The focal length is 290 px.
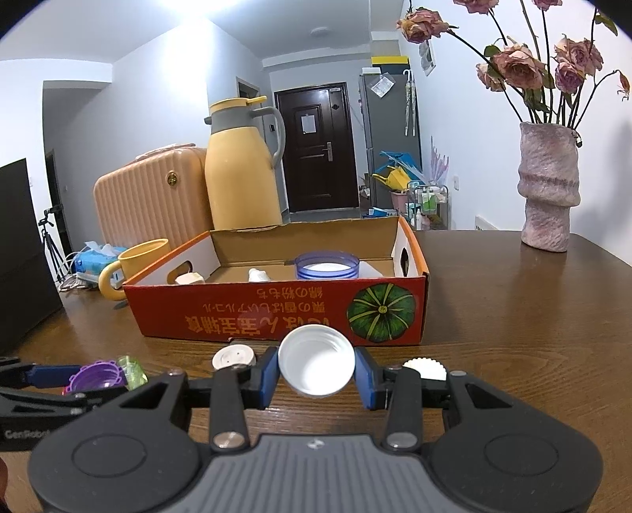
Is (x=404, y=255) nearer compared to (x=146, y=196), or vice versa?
(x=404, y=255)

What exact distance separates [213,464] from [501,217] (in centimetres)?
135.2

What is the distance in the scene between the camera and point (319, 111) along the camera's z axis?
409.3cm

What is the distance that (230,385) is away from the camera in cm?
8.2

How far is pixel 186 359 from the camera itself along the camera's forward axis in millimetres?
274

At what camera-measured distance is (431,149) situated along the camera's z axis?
2.147 m

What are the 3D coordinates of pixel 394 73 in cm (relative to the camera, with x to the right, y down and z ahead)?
(79.4, -218.7, 238.4)

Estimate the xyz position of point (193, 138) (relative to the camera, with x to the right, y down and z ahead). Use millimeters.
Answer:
(-1222, -1448, 2465)

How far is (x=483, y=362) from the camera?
22.2cm

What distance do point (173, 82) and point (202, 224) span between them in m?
2.849

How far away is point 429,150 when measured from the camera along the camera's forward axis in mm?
2222

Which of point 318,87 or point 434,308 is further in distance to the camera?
point 318,87

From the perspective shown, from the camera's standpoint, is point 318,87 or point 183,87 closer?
point 183,87

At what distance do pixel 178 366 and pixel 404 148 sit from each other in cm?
300.1

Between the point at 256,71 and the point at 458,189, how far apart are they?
11.798ft

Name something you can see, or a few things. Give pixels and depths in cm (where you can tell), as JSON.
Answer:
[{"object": "red cardboard box", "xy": [237, 312], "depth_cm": 27.2}, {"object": "ridged white cap", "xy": [425, 369]}]

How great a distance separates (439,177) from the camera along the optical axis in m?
2.029

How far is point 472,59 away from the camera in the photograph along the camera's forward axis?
3.113 feet
